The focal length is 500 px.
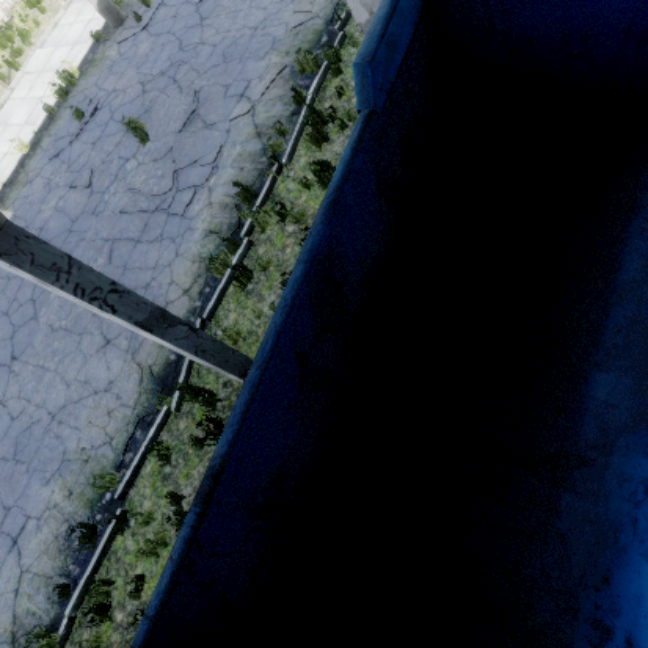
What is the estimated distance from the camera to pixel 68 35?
15.4 metres

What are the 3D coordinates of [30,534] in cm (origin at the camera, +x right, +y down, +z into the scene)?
(-467, 331, 811)

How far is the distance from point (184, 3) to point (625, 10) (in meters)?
12.3

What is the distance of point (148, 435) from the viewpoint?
761 cm

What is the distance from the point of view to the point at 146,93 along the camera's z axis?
11.8 metres

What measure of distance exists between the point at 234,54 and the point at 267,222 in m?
5.10

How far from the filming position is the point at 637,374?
3417 mm

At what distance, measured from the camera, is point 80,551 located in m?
7.54

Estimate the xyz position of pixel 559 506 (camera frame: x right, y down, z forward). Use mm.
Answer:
(1621, 1244, 3527)

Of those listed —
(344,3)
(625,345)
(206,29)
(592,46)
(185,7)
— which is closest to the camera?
(625,345)

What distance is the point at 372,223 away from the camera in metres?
4.32

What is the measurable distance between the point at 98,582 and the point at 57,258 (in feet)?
16.3

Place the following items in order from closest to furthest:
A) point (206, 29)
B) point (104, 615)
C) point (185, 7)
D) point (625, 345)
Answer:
point (625, 345)
point (104, 615)
point (206, 29)
point (185, 7)

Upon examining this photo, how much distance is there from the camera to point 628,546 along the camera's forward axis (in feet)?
9.74

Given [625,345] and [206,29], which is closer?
[625,345]

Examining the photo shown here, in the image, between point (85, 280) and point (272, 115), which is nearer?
point (85, 280)

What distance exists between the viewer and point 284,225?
26.9ft

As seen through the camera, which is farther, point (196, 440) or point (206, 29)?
point (206, 29)

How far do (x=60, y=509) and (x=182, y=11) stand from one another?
39.1ft

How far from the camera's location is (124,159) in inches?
438

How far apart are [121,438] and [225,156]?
545 centimetres

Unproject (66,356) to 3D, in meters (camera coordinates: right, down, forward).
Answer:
(-4.81, 0.58, 9.38)

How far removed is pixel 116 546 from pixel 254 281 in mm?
4334
